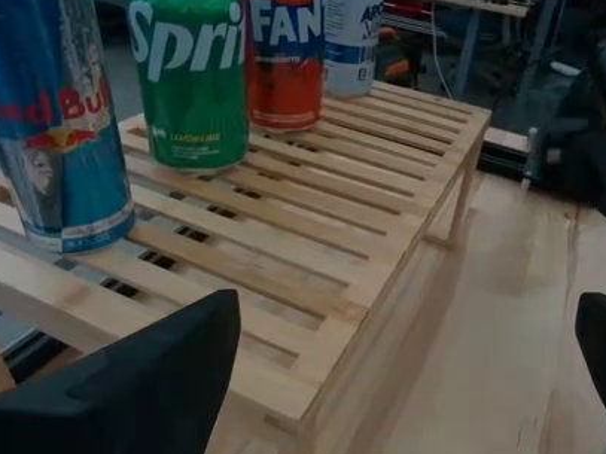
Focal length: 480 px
For the fingertips to be even with the slim can @ (18, 9), the arm must advance 10 cm.
The slim can @ (18, 9) lies to the gripper's left.
In the gripper frame, the green aluminium can @ (186, 15)'s up/down displacement from the approach line is 8 cm up.
Looking down the gripper's axis, the fingertips are behind the green aluminium can @ (186, 15) by 19 cm.
